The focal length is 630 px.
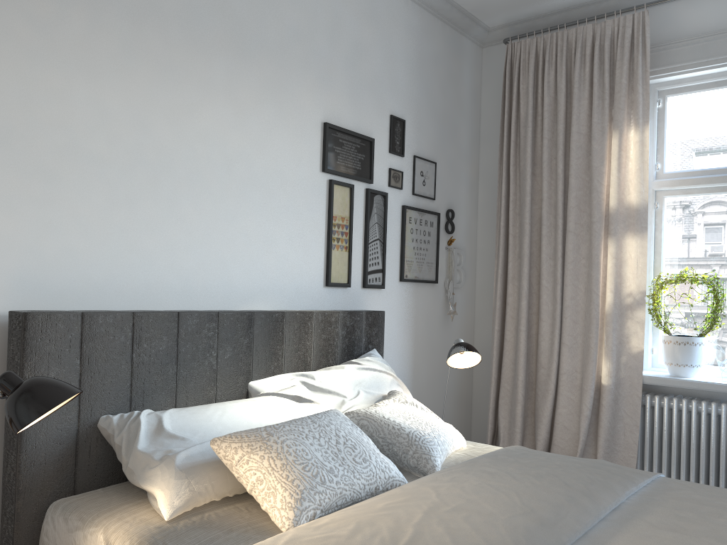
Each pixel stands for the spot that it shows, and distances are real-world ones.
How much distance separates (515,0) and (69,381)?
10.1 ft

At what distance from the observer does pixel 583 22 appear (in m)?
3.47

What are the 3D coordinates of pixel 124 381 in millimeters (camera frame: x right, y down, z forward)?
(-754, 308, 1988)

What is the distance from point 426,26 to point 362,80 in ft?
2.38

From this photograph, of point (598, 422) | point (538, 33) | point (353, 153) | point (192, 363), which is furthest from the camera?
point (538, 33)

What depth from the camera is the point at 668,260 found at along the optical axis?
347cm

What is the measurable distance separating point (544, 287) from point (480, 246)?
660 millimetres

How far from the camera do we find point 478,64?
407 centimetres

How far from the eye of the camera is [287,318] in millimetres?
2544

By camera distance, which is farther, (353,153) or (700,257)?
(700,257)

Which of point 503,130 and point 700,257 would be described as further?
point 503,130

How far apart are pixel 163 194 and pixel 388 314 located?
4.78 feet

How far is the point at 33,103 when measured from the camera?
192 cm

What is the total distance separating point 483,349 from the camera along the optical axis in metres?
4.03

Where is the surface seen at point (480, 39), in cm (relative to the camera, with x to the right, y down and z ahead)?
(75, -155, 400)

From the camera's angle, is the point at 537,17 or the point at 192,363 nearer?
the point at 192,363

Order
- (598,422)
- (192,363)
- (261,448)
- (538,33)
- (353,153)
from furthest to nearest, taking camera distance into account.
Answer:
(538,33), (598,422), (353,153), (192,363), (261,448)

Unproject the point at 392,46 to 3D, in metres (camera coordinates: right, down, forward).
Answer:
(0.16, -1.26, 3.34)

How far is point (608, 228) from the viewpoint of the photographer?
3.39 meters

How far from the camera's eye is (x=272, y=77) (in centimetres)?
268

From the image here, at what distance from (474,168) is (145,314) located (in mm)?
2596

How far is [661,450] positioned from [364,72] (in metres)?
2.48

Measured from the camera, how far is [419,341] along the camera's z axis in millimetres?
3578
